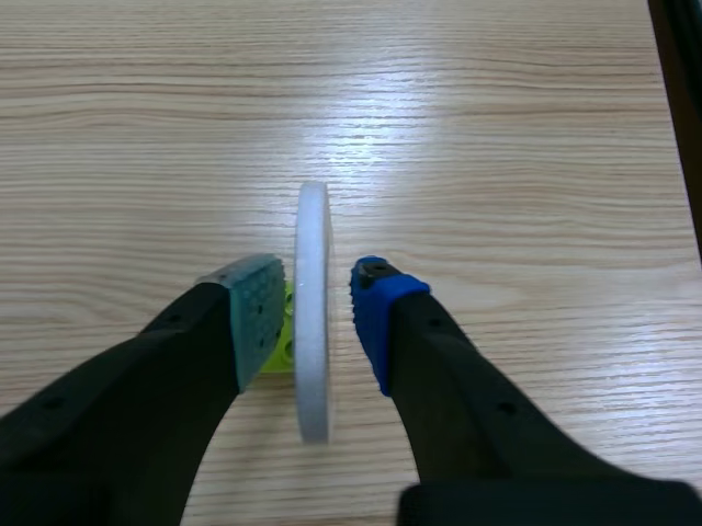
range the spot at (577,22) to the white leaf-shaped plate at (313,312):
22cm
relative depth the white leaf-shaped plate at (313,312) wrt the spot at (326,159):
-10cm
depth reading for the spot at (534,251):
20cm
